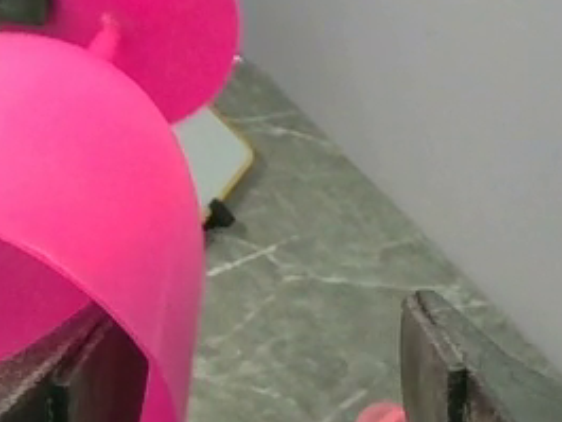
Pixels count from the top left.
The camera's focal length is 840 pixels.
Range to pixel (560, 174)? 0.687m, roughly.
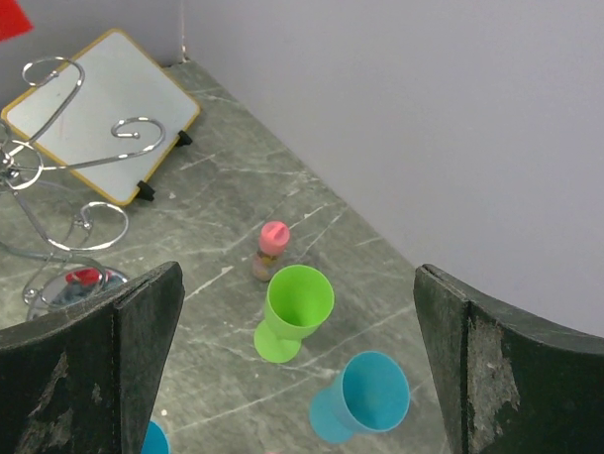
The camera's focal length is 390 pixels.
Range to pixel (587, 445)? 0.063m, roughly.
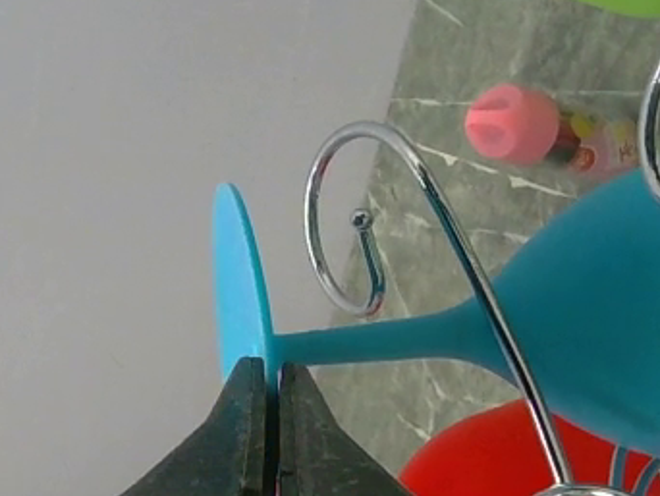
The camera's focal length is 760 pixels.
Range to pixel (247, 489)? 0.085m, roughly.
